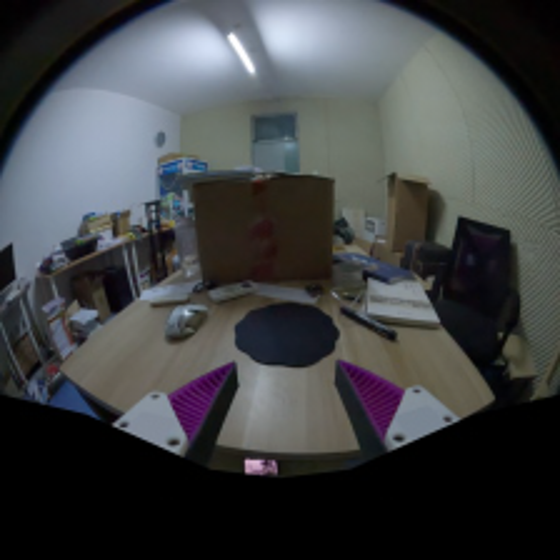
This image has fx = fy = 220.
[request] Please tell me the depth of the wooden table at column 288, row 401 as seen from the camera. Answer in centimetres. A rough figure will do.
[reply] 26 cm
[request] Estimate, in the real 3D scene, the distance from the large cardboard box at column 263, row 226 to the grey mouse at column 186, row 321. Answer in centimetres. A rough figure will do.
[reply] 35 cm
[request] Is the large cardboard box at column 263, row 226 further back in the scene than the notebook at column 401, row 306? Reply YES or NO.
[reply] YES
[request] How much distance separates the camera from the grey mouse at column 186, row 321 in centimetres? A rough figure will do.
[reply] 40 cm
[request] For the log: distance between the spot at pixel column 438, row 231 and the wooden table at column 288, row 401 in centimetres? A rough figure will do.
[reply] 232 cm
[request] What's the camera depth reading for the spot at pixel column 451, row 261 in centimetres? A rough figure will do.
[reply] 103 cm
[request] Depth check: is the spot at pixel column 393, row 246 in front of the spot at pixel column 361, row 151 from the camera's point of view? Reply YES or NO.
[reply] YES
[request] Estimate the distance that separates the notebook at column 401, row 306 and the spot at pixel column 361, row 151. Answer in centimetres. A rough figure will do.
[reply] 384 cm
